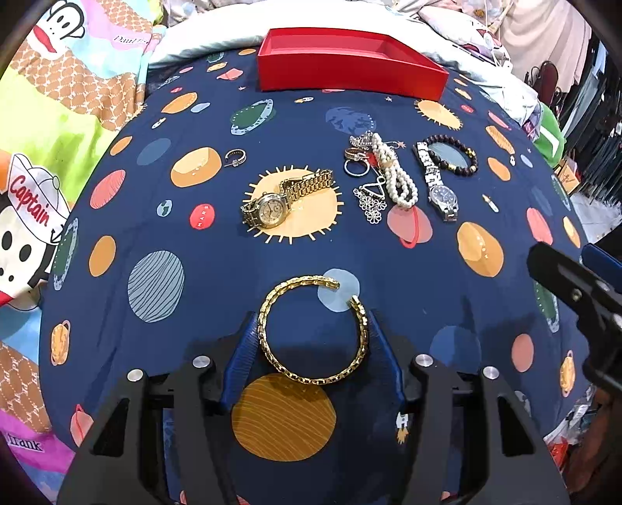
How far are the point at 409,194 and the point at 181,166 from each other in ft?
0.628

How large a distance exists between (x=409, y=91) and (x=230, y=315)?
32.3 cm

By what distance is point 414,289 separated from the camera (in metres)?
0.136

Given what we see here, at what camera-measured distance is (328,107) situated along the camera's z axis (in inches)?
8.74

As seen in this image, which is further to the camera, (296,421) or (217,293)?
(217,293)

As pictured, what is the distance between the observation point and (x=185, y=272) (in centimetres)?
13.6

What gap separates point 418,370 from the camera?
69mm

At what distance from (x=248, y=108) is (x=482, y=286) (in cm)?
27.6

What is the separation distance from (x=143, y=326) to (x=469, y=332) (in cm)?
20.7

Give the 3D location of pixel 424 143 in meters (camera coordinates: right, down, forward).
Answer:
(0.111, -0.107, 0.197)

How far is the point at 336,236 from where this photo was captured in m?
0.151

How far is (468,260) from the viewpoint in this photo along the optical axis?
14.6cm

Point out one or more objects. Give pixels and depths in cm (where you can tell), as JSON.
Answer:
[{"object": "gold bangle", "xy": [311, 330]}, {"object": "silver watch", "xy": [437, 181], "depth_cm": 17.6}, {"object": "gold watch", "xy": [284, 200], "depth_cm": 14.9}, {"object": "empty red box", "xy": [350, 64], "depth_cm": 21.0}, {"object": "dark bead bracelet", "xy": [451, 155]}, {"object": "pearl bracelet", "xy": [395, 175]}]

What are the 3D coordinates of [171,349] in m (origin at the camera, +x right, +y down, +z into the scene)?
(-0.081, 0.056, 0.113)

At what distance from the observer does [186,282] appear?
132mm

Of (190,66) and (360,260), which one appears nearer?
(360,260)

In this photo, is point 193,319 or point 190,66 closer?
point 193,319

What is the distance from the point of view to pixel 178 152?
0.187m
